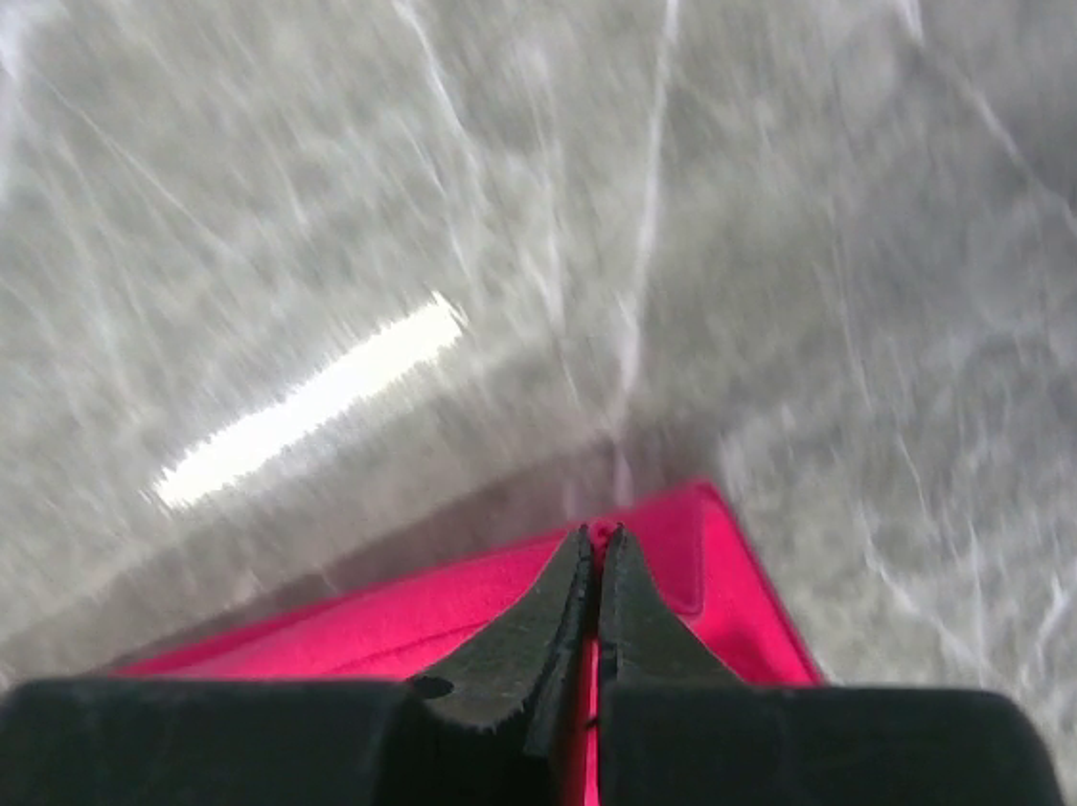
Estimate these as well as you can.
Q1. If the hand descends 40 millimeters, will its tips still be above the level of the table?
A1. Yep.

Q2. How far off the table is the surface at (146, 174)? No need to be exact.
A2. It's 0 millimeters up.

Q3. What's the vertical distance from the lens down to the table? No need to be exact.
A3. It's 203 millimeters up.

